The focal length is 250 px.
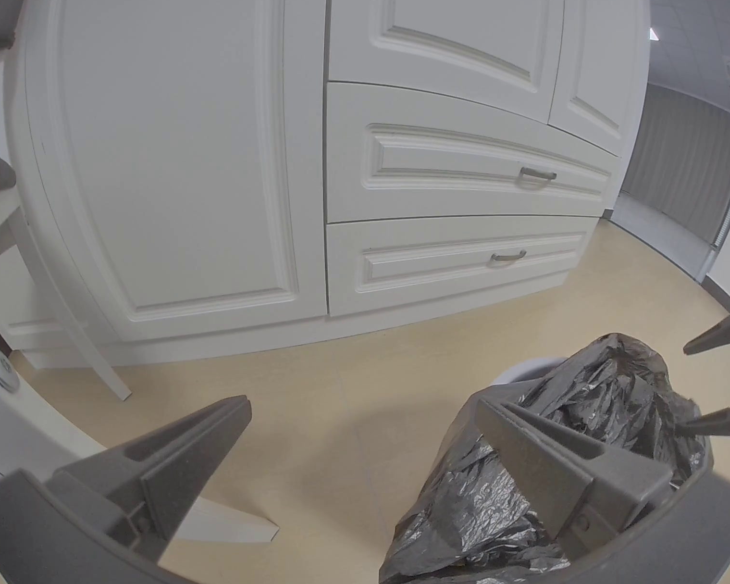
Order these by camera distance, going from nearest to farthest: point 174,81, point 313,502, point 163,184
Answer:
point 174,81 → point 163,184 → point 313,502

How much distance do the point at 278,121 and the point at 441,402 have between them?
1.610 feet

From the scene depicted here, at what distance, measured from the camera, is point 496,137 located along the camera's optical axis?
323 millimetres

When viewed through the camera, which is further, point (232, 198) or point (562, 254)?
point (562, 254)

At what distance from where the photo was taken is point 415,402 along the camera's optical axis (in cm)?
41.6

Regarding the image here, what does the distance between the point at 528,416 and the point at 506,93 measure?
435 mm

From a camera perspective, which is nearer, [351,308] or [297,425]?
[297,425]

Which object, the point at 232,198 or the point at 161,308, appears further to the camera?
the point at 161,308

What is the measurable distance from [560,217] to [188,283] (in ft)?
2.54

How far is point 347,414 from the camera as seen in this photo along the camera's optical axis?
1.289ft

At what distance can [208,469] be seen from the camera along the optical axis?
6.3 centimetres

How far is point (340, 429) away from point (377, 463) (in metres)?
0.08

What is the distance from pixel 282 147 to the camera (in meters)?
0.26

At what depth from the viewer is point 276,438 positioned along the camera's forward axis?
350 millimetres

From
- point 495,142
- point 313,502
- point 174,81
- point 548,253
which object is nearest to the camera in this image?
point 174,81

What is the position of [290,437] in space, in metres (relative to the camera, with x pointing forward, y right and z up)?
(0.354, -0.116, -0.231)

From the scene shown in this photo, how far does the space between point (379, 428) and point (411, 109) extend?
0.47 m

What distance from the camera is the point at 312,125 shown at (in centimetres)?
25.3

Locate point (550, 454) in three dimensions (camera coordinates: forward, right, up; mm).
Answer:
(51, 50, -45)

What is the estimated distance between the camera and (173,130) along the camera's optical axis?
203mm

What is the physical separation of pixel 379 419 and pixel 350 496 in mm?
130

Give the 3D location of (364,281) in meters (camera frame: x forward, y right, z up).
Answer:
(0.431, -0.001, 0.017)

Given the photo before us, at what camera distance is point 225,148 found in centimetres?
23.8
